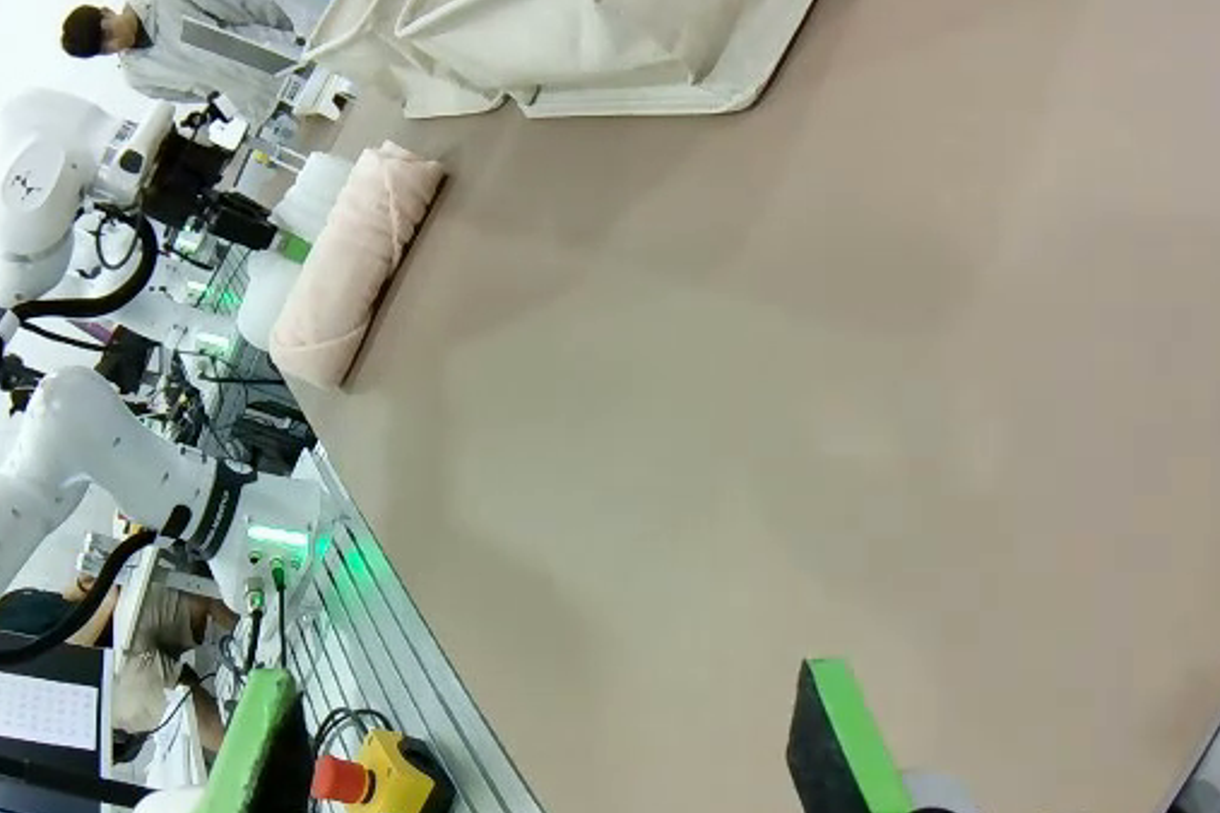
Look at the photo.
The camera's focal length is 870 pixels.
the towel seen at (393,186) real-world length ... 22 centimeters.
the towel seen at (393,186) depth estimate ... 68 centimeters.
